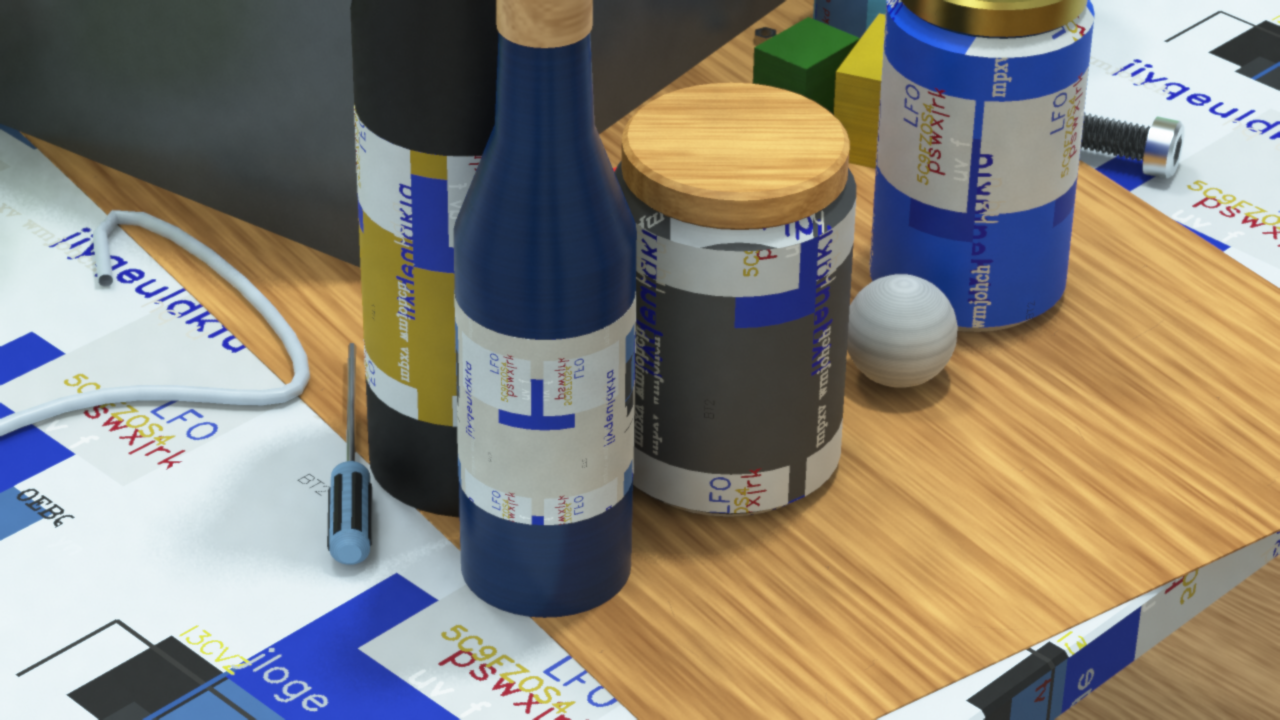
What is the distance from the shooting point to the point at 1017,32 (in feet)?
3.854

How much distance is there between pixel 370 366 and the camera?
1138 millimetres

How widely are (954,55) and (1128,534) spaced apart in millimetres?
187

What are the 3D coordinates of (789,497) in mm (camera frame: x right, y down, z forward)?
(53, 49, 1146)

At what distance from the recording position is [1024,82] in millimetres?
1184

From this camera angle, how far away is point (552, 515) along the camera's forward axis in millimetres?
1077

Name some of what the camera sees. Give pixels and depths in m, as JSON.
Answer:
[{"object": "ball", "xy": [901, 331], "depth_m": 1.192}]

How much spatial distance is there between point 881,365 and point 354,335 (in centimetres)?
20.6

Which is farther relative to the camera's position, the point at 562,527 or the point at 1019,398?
the point at 1019,398

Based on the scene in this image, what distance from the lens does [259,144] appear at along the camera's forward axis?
1.284 meters

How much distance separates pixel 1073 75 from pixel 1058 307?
0.111 meters

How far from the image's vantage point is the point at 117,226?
1.309 m

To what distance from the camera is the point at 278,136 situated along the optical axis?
4.184 feet

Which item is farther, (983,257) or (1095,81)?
(1095,81)

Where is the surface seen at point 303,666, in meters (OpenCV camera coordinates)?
(-0.113, 0.103, 1.080)

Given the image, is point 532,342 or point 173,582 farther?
point 173,582

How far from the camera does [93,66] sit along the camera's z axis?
1.321 m

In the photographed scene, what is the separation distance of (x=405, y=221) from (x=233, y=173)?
235 millimetres
